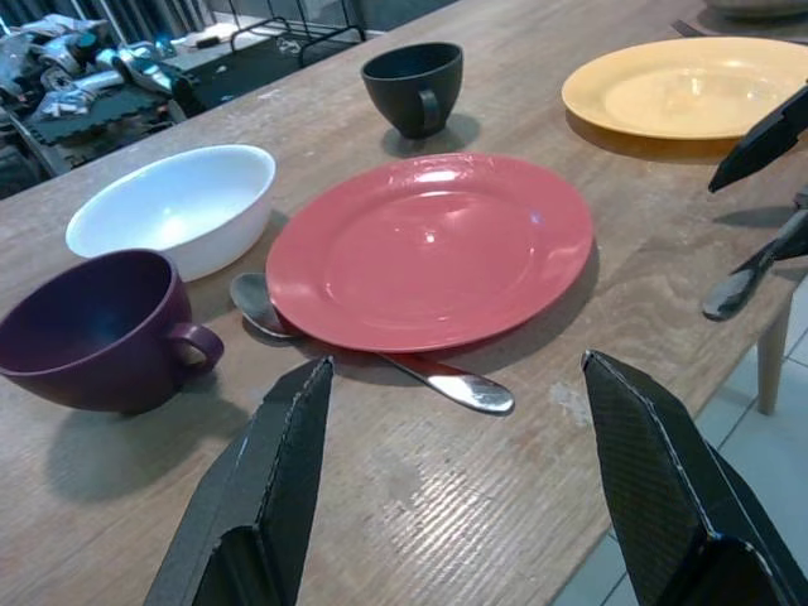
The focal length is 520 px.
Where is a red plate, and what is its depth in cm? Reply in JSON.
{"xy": [433, 251], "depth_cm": 34.4}
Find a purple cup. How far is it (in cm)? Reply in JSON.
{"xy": [57, 340], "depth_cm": 29.6}
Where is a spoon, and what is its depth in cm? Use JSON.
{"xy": [470, 390], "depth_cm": 25.8}
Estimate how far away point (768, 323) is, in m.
0.260
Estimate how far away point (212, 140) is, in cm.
60.5
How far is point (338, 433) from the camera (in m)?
0.256
